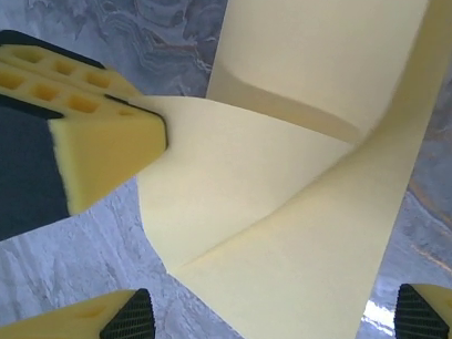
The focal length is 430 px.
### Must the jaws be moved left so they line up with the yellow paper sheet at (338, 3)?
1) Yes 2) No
2) No

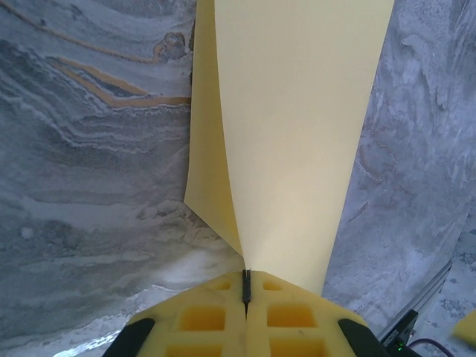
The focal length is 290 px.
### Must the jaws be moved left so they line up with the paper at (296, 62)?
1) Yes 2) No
2) No

